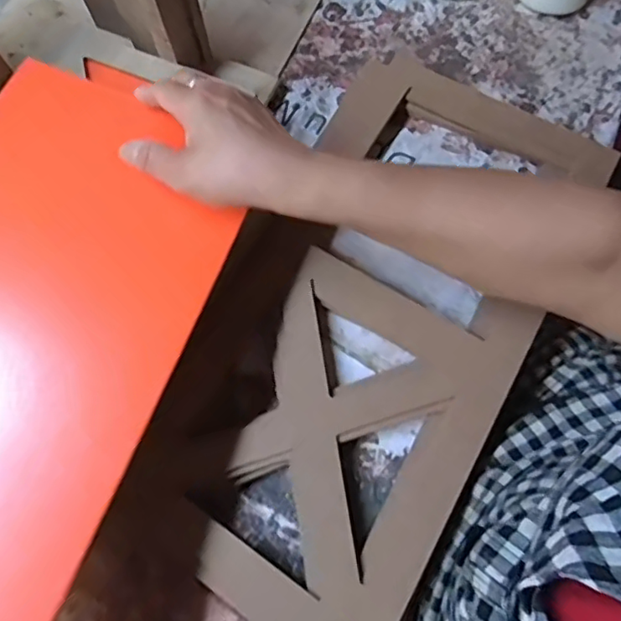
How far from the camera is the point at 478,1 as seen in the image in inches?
20.70

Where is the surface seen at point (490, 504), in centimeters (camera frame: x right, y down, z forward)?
(11.0, 11.4, 39.7)

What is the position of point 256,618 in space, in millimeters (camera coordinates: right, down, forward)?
(-34, 178, 385)

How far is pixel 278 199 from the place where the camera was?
326 mm

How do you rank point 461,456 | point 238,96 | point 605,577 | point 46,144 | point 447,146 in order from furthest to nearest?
point 447,146
point 461,456
point 46,144
point 238,96
point 605,577

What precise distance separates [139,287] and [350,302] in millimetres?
152

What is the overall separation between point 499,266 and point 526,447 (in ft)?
0.482

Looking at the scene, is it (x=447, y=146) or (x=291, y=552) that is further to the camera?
(x=447, y=146)

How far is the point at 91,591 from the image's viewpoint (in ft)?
1.327

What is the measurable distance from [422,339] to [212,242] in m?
0.164

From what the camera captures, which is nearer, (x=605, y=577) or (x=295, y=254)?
(x=605, y=577)

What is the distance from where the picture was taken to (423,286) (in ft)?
1.475

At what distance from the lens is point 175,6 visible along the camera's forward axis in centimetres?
40.1

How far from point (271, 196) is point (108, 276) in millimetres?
128

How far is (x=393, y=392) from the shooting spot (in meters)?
0.417

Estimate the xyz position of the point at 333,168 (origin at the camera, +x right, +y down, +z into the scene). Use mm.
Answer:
(13, -82, 324)

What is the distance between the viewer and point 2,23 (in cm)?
50.1

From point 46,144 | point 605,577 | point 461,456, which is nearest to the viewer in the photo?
point 605,577

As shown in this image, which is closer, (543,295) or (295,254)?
(543,295)

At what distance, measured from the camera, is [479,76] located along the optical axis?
0.501m

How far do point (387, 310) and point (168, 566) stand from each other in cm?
22.1

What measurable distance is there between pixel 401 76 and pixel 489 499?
1.075ft

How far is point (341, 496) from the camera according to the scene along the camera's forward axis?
1.311 feet
